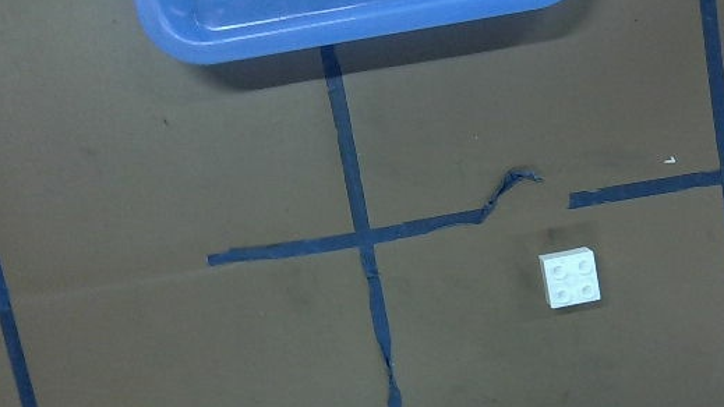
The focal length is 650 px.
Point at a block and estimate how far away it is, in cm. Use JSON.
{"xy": [567, 271], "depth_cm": 40.1}
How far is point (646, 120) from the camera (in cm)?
41.4
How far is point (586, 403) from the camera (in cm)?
43.6
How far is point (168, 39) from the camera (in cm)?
37.0
